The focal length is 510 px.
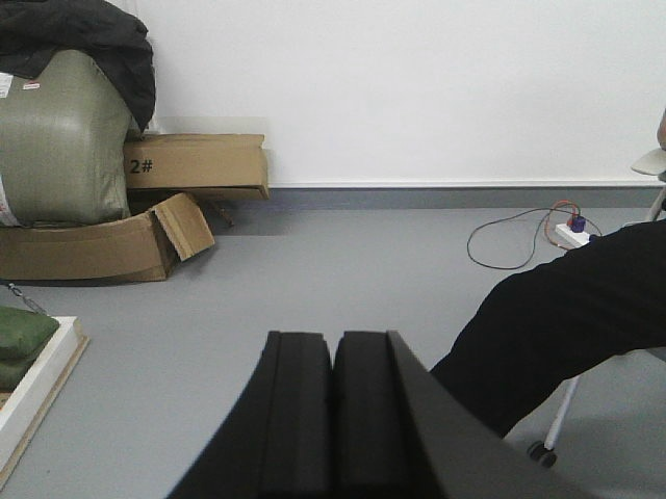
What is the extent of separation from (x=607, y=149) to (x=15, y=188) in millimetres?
2108

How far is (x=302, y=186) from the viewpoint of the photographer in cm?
216.7

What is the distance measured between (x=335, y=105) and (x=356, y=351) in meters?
1.958

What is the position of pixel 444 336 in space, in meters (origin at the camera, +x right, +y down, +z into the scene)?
(0.326, 0.296, 1.500)

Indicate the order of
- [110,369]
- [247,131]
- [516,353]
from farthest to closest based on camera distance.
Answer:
[247,131]
[110,369]
[516,353]

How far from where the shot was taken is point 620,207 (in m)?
2.205

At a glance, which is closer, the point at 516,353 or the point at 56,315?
the point at 516,353

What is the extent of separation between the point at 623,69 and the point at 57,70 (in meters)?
1.948

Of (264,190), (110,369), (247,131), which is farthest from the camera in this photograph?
(247,131)

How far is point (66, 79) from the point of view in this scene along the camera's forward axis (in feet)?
5.298

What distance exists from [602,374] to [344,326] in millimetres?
695

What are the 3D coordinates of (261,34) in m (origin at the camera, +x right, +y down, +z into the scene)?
(-0.252, -0.717, 1.866)

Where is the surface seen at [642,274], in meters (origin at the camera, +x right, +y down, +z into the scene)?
(0.499, 0.065, 0.840)

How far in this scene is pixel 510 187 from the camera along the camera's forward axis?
2164 mm

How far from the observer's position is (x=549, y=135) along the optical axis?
2.058m

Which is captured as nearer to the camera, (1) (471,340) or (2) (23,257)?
(1) (471,340)

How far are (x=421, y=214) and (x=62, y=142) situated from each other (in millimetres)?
1349

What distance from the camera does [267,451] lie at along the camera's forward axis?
0.268 ft

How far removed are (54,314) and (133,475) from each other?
70.1 centimetres

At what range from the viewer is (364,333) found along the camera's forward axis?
0.119 m

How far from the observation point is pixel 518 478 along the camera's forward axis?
0.070 meters

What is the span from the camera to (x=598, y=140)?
2.066m

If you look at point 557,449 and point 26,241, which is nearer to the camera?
point 557,449
